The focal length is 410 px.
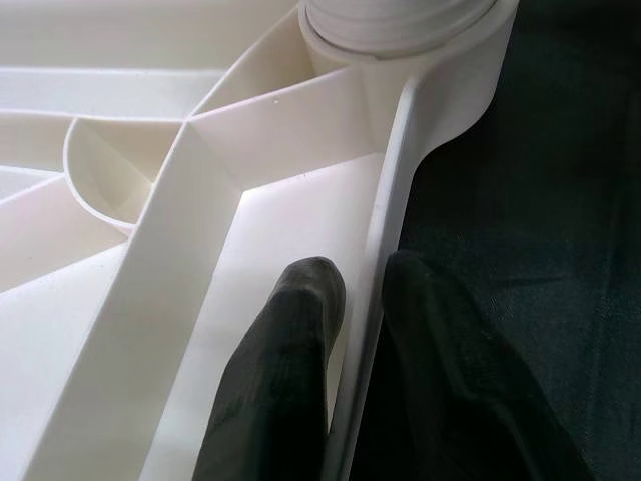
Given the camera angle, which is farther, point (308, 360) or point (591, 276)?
point (591, 276)

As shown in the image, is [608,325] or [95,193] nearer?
[608,325]

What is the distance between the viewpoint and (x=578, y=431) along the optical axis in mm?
87

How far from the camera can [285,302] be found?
0.241ft

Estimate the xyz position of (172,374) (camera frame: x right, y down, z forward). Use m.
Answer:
(-0.046, 0.042, 0.126)

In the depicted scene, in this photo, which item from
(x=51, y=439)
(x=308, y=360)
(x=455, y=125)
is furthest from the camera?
(x=455, y=125)

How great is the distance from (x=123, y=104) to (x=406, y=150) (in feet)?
0.508

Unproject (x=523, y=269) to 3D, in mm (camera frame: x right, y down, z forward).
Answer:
(54, 8, 107)

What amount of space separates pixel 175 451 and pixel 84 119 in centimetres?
11.0

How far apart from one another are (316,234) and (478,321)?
76 millimetres

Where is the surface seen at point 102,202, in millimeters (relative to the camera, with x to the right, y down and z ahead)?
(-73, -12, 136)

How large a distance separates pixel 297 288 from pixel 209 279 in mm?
73

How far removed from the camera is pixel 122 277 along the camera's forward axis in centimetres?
10.8

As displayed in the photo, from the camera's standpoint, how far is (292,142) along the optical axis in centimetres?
13.3

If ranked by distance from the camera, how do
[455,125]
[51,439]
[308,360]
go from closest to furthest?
[308,360]
[51,439]
[455,125]

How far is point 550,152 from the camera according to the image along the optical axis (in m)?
0.119

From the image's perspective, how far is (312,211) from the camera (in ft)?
0.459

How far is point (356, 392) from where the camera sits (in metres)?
0.079

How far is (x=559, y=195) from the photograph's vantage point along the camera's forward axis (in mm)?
113

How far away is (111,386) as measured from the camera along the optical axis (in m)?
0.105

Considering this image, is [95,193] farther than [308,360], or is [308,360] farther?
[95,193]

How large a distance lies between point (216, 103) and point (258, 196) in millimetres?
35

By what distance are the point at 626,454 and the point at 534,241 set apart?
0.168 ft
